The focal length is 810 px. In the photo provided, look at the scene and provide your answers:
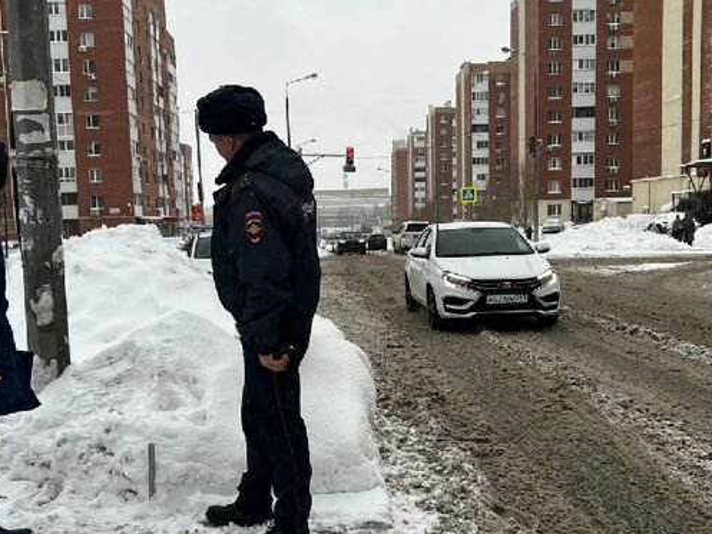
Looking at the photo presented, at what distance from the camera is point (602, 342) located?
9631mm

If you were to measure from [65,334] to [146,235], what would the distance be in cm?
1081

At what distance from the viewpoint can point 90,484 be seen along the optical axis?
4.10 m

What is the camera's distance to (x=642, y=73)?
6406 cm

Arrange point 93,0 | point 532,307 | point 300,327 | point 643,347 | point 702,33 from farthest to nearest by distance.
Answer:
1. point 93,0
2. point 702,33
3. point 532,307
4. point 643,347
5. point 300,327

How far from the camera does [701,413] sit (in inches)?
241

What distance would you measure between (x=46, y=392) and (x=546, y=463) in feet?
9.91

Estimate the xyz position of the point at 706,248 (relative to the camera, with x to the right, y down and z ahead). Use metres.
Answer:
(14.27, -0.73, 33.13)

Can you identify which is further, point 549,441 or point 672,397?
point 672,397

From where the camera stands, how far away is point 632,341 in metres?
9.68

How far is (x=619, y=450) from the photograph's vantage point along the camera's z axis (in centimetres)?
521

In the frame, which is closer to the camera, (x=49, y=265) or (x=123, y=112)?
(x=49, y=265)

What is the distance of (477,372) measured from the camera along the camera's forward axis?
8.05 meters

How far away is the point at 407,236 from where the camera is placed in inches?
1756

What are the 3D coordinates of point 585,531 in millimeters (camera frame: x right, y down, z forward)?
(1102, 1276, 3844)

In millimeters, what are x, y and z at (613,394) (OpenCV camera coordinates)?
(2187, 1085, 6845)

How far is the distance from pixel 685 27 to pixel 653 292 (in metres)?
48.6

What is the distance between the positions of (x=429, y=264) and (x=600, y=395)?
17.6 ft

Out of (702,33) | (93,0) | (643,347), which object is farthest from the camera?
(93,0)

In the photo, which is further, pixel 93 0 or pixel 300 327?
pixel 93 0

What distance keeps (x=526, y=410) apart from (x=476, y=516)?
2.49m

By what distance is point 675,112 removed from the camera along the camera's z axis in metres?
59.1

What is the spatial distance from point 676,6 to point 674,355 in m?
57.4
